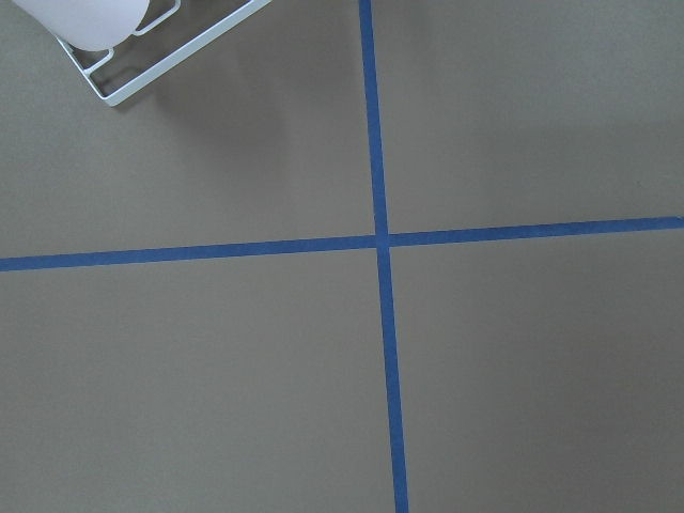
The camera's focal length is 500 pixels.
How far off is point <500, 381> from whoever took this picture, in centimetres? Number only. 37.9
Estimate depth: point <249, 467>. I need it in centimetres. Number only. 37.4
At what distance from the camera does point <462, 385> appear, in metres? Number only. 0.379
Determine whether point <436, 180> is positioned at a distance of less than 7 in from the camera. no
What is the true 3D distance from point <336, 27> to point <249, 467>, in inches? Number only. 13.8
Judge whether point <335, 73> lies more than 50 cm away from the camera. no
